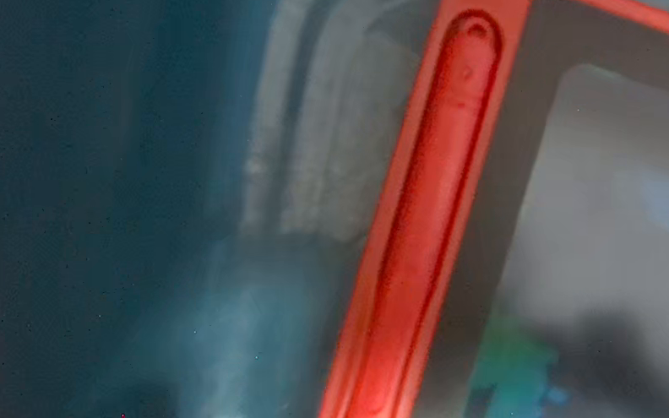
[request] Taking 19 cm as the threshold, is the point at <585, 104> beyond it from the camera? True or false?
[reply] False.
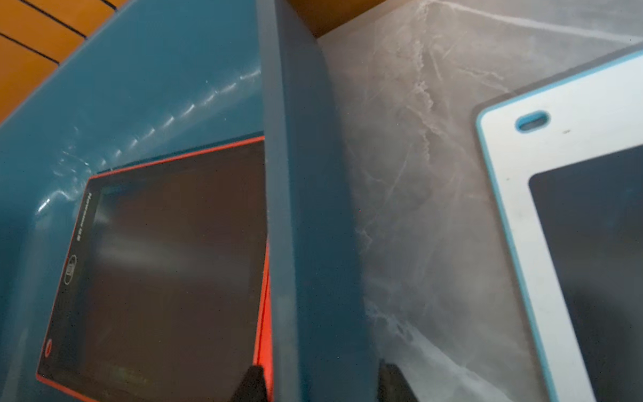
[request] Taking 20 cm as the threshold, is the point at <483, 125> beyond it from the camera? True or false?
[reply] False.
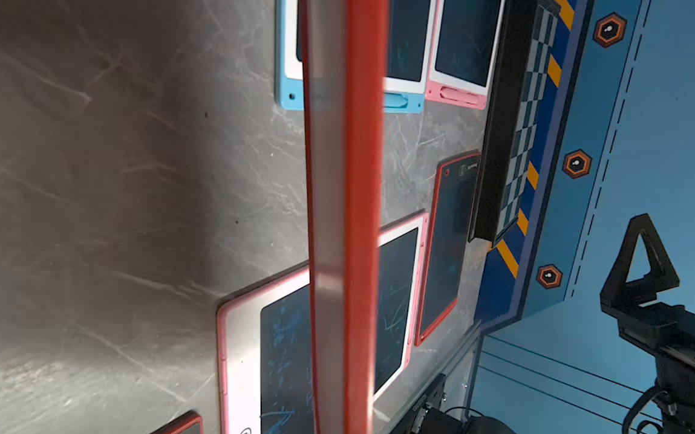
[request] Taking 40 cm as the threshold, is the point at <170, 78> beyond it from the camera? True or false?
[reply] False.
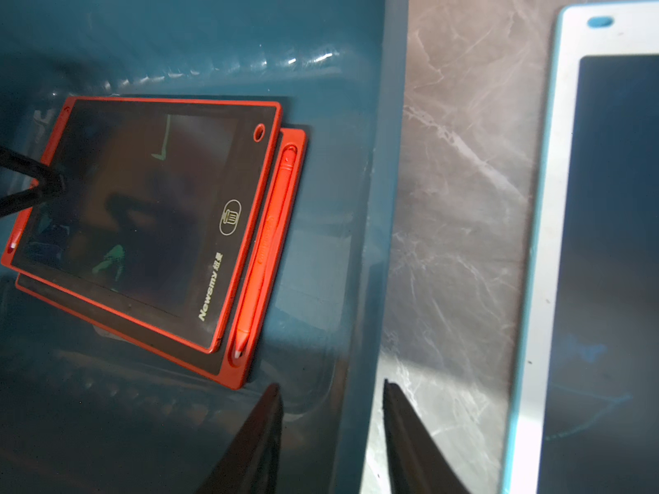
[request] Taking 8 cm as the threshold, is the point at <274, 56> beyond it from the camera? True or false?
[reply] True.
